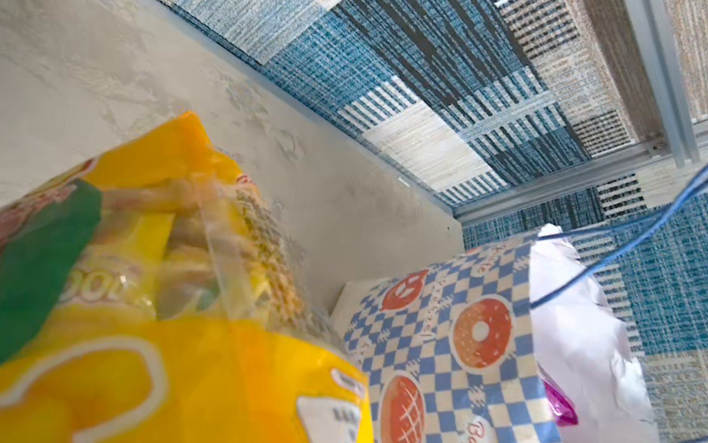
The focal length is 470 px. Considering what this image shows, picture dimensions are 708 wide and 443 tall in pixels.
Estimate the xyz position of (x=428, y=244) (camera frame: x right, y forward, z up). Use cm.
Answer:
(12.2, 81.7, -3.6)

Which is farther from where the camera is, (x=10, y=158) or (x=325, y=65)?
(x=325, y=65)

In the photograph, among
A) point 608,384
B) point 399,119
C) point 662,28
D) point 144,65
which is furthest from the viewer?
point 399,119

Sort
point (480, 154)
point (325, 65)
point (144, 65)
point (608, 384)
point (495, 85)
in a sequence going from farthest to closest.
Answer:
point (480, 154) > point (495, 85) > point (325, 65) > point (608, 384) > point (144, 65)

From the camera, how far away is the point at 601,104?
29.08 inches

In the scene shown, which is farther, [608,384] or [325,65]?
[325,65]

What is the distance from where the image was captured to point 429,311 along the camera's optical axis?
1.168ft

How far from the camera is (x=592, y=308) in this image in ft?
1.54

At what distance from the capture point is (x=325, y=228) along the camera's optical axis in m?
0.59

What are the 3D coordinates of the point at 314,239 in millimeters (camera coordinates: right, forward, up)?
(-52, 566, -20)

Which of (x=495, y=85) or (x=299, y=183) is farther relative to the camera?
(x=495, y=85)

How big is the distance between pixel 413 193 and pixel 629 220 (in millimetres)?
364

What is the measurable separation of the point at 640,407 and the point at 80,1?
2.069 ft

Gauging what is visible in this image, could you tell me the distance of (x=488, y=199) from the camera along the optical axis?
0.97 m

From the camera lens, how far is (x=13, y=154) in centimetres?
31.1

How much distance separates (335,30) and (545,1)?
0.797ft

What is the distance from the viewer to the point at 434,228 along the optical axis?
86.1 centimetres

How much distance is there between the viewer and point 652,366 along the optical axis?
0.76 meters

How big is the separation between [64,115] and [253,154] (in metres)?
0.20

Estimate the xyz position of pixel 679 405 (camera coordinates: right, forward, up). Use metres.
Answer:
(0.470, 0.725, -0.252)

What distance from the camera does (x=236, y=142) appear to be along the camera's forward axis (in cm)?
50.4

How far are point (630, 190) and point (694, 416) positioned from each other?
33.9 cm

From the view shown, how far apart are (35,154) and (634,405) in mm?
567
